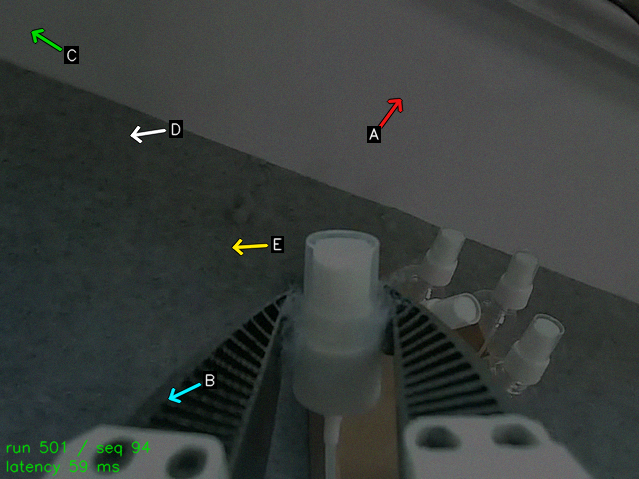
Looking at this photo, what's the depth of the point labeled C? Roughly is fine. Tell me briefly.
It's roughly 43 cm from the lens.
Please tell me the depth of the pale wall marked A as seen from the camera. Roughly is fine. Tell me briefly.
43 cm, roughly.
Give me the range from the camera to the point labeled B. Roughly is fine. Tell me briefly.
9 cm or so.
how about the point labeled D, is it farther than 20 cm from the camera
Yes
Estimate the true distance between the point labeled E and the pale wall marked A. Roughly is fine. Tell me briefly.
The distance is about 21 cm.
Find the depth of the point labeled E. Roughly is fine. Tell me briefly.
40 cm or so.
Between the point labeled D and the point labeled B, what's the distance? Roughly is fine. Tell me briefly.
Somewhere around 41 cm.
